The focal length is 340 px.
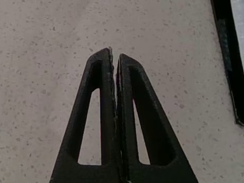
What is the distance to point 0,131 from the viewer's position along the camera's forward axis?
0.313 m

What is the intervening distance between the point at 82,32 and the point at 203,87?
0.140 metres

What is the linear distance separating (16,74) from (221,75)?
207mm

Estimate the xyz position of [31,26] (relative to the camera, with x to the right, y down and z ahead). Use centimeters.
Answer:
(-10.3, -7.4, 37.9)

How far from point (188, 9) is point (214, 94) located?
11.2 centimetres

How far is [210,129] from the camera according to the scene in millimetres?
329

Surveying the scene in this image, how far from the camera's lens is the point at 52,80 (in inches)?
13.56

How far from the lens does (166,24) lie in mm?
390

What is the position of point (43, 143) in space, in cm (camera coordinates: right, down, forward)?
(-7.2, 4.8, 31.0)

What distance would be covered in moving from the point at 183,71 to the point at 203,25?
0.068 m

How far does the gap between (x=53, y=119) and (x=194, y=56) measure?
6.26 inches

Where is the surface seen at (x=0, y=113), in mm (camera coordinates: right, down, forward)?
(-118, 22, 322)

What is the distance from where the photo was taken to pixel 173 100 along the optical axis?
0.341m

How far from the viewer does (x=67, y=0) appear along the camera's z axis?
40.1 cm

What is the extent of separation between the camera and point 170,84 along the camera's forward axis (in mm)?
349

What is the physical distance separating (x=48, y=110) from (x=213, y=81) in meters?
0.165

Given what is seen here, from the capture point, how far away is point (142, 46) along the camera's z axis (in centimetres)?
37.2

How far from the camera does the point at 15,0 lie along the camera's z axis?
1.305 feet
